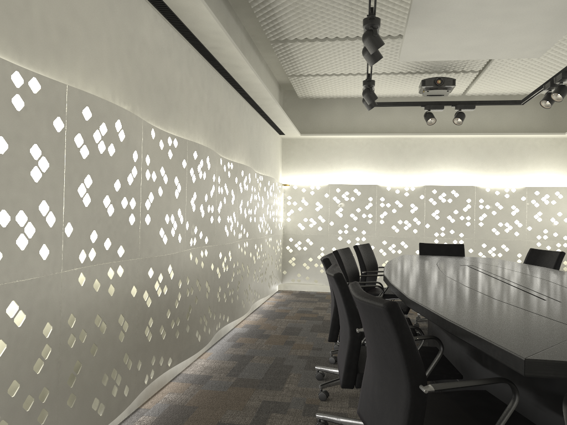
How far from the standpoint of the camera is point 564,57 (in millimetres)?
4492

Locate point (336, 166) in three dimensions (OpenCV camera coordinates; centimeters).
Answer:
(70, -60, 645)

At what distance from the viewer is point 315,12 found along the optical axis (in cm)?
363

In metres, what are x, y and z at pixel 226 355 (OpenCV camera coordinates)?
(-0.39, 0.99, 3.40)

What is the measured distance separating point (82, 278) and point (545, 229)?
573 centimetres

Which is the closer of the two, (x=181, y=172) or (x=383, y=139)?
(x=181, y=172)

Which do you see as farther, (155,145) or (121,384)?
(155,145)

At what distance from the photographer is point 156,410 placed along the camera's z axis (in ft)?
7.92

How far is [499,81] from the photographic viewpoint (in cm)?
532

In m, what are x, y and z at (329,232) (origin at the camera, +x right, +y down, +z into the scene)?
(0.59, 0.26, 6.31)

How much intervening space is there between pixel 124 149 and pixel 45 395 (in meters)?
1.00

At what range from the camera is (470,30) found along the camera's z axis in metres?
3.05

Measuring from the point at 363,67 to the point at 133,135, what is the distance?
3314 mm

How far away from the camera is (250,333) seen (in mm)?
4058

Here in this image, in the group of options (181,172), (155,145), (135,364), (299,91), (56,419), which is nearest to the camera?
(56,419)

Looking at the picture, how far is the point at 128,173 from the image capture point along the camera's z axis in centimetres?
216

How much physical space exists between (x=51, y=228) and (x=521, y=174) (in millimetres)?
5820

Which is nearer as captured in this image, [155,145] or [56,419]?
[56,419]

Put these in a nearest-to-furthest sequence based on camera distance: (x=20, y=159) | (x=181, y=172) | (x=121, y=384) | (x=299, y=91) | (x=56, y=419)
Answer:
(x=20, y=159) < (x=56, y=419) < (x=121, y=384) < (x=181, y=172) < (x=299, y=91)

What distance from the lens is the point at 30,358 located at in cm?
154

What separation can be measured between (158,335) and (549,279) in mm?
2154

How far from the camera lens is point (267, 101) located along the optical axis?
4.48m

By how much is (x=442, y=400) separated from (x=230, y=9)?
337 cm
